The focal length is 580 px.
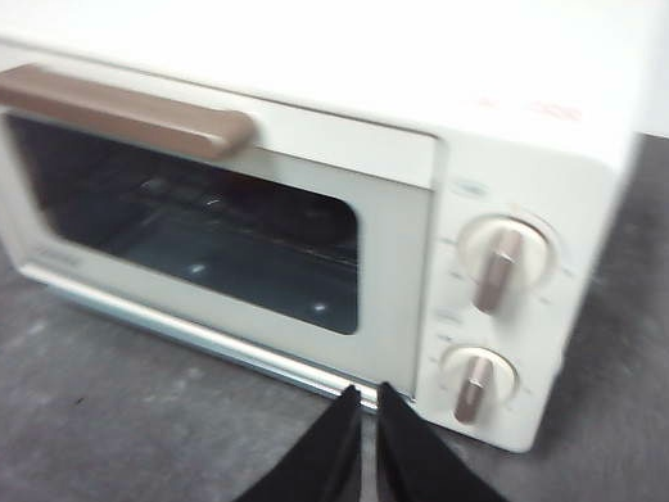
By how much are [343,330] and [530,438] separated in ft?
0.361

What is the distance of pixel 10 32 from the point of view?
0.942 ft

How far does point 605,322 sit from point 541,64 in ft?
0.758

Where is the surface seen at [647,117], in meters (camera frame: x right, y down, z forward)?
(0.340, -0.145, 0.617)

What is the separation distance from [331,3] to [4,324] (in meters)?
0.313

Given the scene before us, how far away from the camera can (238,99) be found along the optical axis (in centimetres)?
24.4

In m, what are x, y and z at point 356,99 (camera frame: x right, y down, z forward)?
(0.008, -0.058, 0.224)

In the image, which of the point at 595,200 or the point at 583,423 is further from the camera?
the point at 583,423

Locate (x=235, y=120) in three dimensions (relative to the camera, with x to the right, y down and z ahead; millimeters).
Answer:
(-40, -54, 242)

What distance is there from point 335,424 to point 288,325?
23.3cm

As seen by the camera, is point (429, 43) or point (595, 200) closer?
point (595, 200)

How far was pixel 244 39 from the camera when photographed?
276 mm

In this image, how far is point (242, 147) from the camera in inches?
9.59

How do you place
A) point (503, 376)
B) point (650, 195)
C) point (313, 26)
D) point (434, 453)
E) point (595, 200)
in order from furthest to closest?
point (650, 195) > point (313, 26) > point (503, 376) > point (595, 200) > point (434, 453)

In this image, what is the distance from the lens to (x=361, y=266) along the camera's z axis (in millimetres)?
272

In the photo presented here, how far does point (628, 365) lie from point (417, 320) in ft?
0.620

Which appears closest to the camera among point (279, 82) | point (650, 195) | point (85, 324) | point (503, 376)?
point (279, 82)

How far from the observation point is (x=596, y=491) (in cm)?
30.8

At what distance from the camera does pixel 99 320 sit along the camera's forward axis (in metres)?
0.421

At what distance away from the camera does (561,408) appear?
0.351 metres

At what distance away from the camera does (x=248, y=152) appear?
0.851 feet

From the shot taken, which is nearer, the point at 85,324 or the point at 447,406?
the point at 447,406

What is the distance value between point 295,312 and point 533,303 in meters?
0.138
